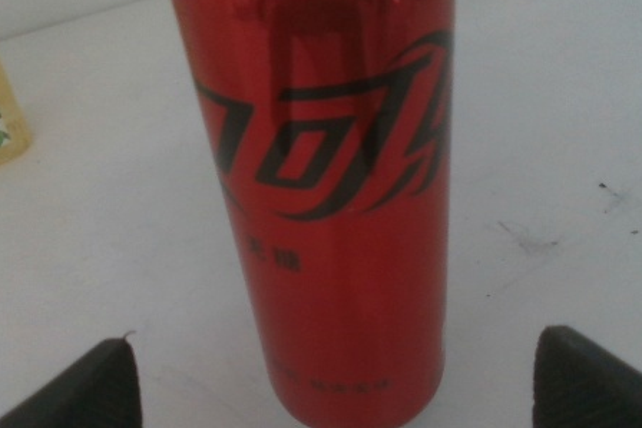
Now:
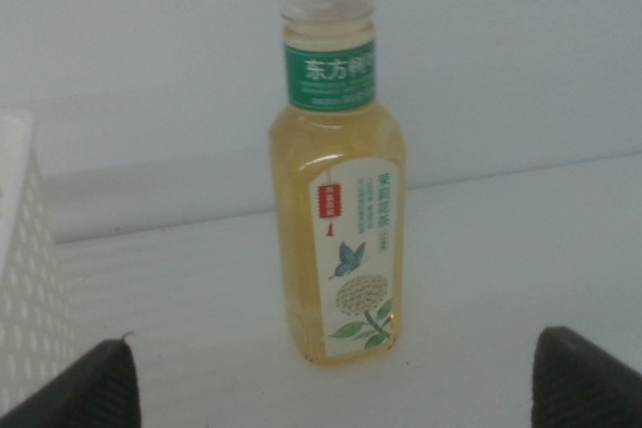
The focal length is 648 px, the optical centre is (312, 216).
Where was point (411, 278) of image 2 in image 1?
[67, 97]
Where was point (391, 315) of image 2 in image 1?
[1, 110]
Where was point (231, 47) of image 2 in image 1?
out of view
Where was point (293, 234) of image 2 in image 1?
out of view
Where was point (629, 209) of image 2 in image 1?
hidden
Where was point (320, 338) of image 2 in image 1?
out of view
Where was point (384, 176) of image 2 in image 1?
out of view
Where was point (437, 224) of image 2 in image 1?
[103, 47]
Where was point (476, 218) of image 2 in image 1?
[145, 35]
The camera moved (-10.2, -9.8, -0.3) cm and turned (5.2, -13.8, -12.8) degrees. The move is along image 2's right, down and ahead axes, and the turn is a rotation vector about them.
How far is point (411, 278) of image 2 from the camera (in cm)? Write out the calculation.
Match in image 1: (67, 97)
Lens distortion: small
With the camera's turn undone = (67, 97) rotated by (-5.2, 13.8, 12.8) degrees = (258, 130)
Parallax in x = 258 − 411 = -153 px
Pixels from centre = 258 − 312 = -54 px
Depth = (focal length × move right − pixels from centre × move ahead) / parallax = (648 × (-10.2) − (-54) × (-0.3)) / (-153) = (-6609.6 − 16.2) / (-153) = -6625.8 / (-153) = 43.3 cm
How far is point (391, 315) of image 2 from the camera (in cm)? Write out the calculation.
Match in image 1: (1, 110)
Lens distortion: small
With the camera's turn undone = (1, 110) rotated by (-5.2, 13.8, 12.8) degrees = (199, 131)
Parallax in x = 199 − 391 = -192 px
Pixels from centre = 199 − 312 = -113 px
Depth = (focal length × move right − pixels from centre × move ahead) / parallax = (648 × (-10.2) − (-113) × (-0.3)) / (-192) = (-6609.6 − 33.9) / (-192) = -6643.5 / (-192) = 34.6 cm
